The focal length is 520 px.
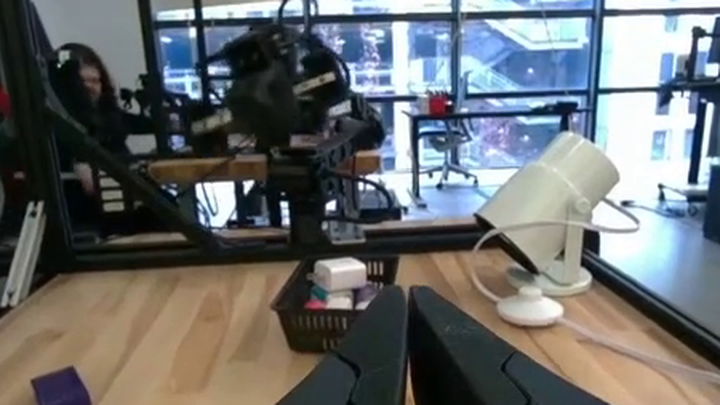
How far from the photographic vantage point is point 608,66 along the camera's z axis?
4.190m

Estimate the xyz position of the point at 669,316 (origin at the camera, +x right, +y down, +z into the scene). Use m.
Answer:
(0.315, 0.116, 0.517)

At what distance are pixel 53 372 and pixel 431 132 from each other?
3684 mm

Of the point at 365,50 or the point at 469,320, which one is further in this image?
the point at 365,50

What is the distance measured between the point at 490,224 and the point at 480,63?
12.498 ft

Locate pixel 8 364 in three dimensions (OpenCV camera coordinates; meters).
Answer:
(-0.341, 0.157, 0.496)

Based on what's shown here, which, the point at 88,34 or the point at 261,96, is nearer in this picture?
the point at 261,96

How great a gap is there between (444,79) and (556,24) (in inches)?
38.57

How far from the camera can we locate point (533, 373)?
6.6 cm

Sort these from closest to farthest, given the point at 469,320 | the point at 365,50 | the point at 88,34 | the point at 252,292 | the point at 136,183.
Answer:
the point at 469,320, the point at 252,292, the point at 136,183, the point at 88,34, the point at 365,50

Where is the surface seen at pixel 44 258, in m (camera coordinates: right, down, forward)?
(-0.445, 0.079, 0.727)

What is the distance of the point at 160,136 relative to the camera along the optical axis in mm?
2048

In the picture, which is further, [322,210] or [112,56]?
[112,56]

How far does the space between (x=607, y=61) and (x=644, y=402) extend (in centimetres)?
436.5

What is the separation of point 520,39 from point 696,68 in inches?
49.36

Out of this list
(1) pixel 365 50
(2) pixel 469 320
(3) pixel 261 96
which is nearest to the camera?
(2) pixel 469 320

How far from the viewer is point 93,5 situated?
10.894 ft

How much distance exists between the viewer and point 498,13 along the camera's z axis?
13.396ft

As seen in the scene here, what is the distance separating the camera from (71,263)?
0.745 metres

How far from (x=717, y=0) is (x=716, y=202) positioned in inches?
80.55

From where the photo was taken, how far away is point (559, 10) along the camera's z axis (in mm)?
4103

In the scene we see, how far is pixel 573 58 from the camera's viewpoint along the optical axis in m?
4.189

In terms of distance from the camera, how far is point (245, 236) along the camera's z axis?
83.4 centimetres
